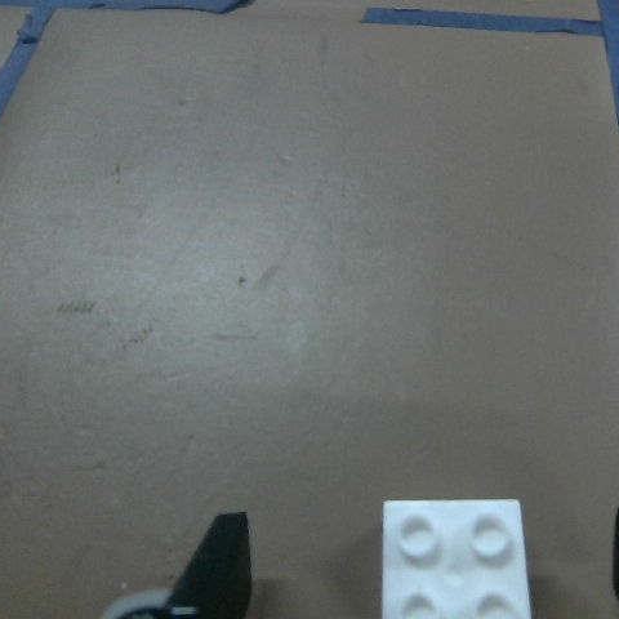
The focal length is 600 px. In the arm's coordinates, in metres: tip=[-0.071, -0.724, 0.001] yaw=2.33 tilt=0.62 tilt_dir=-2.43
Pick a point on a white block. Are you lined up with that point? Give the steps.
White block: pixel (451, 553)
Spot straight below the gripper: (429, 529)
Gap right in the image: about 0.002 m
Gap up in the image: about -0.009 m
Image right, in the arm's axes = (cos(yaw), sin(yaw)) = (cos(2.33), sin(2.33)) = (-0.688, 0.725)
Image up, in the arm's axes = (-sin(yaw), cos(yaw)) = (-0.725, -0.688)
Move = gap right * image right + gap up * image up = 0.002 * (-0.688, 0.725) + (-0.009) * (-0.725, -0.688) = (0.005, 0.008) m
New position = tip + move = (-0.071, -0.724) + (0.005, 0.008) = (-0.066, -0.716) m
Distance to move = sqrt(0.005^2 + 0.008^2) = 0.009 m
Lined up (within 0.02 m)? 0.009 < 0.02, so yes
